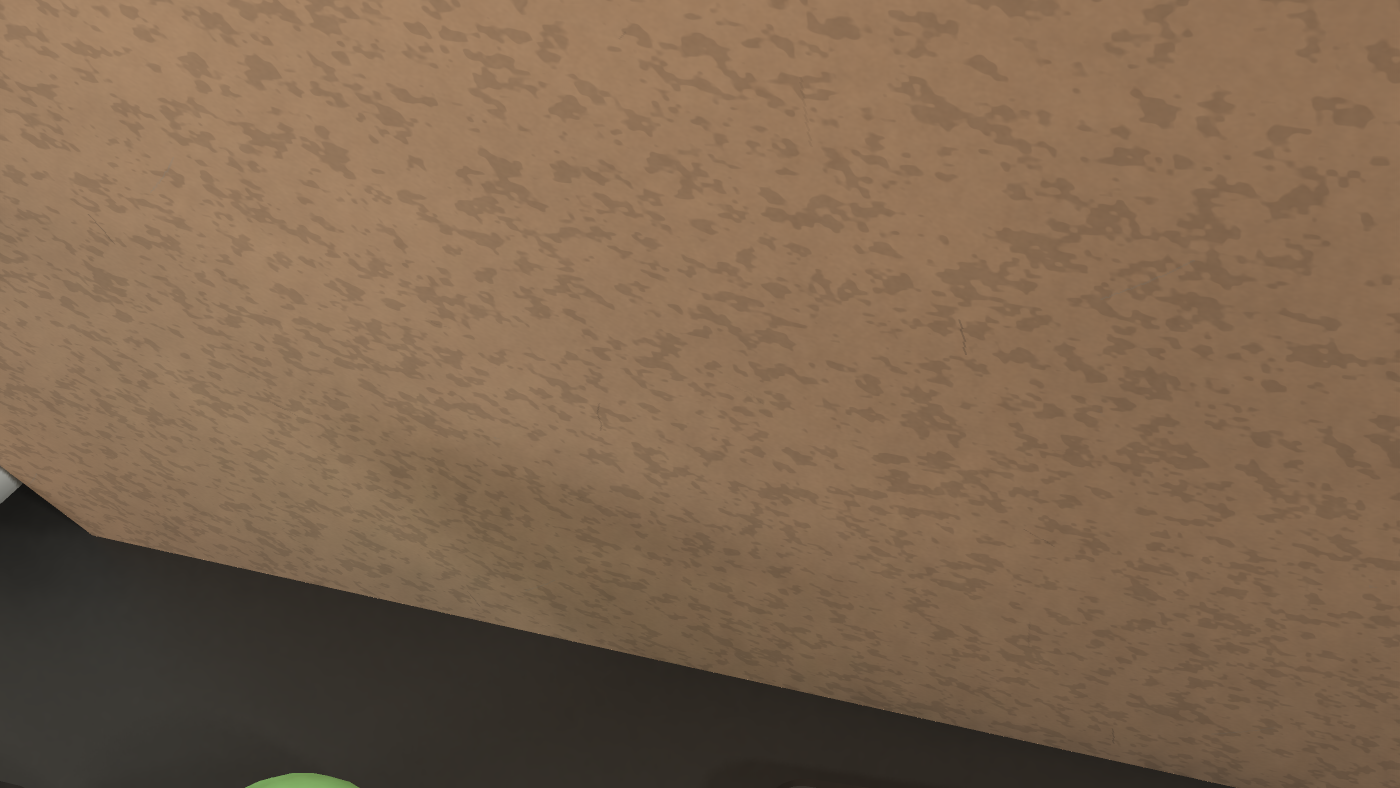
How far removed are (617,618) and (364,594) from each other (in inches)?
2.81

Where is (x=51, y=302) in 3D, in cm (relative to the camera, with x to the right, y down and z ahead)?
(-10.4, -1.5, 29.4)

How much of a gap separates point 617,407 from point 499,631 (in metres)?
0.130

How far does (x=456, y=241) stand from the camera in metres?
0.227

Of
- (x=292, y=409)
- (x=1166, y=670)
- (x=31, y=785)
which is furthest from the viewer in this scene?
(x=31, y=785)

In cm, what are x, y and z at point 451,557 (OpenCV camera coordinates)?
(-4.6, 3.1, 34.4)

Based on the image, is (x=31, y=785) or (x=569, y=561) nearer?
(x=569, y=561)

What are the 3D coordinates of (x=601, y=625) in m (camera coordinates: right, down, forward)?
(-0.019, 0.044, 0.351)

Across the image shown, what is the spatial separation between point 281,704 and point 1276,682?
0.207m

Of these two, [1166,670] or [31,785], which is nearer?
[1166,670]

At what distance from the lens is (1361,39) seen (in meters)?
0.143

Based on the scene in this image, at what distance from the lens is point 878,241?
194 mm

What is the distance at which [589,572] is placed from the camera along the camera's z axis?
0.325 metres

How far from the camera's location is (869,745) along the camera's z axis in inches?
13.23

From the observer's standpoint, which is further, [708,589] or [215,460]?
[215,460]

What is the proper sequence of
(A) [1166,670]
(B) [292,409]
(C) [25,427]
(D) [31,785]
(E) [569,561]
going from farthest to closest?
(D) [31,785] > (C) [25,427] > (E) [569,561] > (B) [292,409] > (A) [1166,670]

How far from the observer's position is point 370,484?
0.322 meters

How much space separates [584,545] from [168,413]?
0.257ft

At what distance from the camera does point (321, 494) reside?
13.25 inches

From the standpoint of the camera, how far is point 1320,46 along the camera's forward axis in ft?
0.478

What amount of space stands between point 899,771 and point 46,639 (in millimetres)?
198

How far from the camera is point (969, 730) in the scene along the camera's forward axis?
332mm
